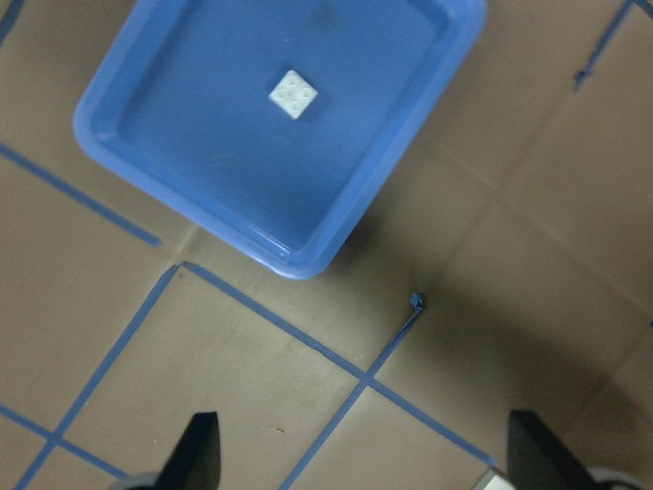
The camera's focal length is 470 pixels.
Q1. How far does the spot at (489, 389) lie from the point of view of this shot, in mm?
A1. 545 millimeters.

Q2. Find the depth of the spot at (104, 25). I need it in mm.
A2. 438 millimeters.

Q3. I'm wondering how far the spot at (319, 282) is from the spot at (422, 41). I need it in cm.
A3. 26.4 centimeters.

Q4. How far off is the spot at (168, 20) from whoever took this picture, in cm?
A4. 43.7 centimeters.

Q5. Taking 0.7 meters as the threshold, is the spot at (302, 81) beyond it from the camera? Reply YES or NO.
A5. NO.

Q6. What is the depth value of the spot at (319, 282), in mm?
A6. 502 millimeters.

